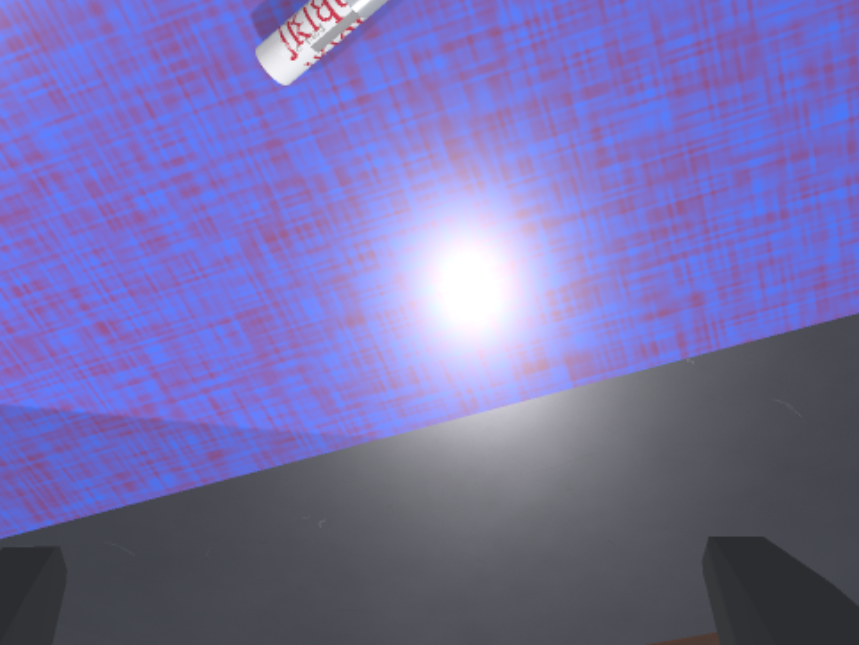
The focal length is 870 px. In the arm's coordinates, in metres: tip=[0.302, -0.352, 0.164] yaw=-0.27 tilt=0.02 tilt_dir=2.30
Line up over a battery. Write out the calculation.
Battery: at (336, 11)
Spot straight below the gripper: (395, 29)
Gap right in the image ≈ -0.016 m
Gap up in the image ≈ 0.010 m
Image right, in the arm's axes = (cos(yaw), sin(yaw)) = (cos(-0.27), sin(-0.27)) = (0.964, -0.267)
Image up, in the arm's axes = (-sin(yaw), cos(yaw)) = (0.267, 0.964)
Move = gap right · image right + gap up · image up = -0.016 · (0.964, -0.267) + 0.010 · (0.267, 0.964) = (-0.013, 0.014) m
Target = tip + move = (0.302, -0.352) + (-0.013, 0.014) = (0.289, -0.338) m
Distance to move = √((-0.013)² + 0.014²) = 0.019 m
Lined up before the move (within 0.02 m)? 0.019 < 0.02, so yes
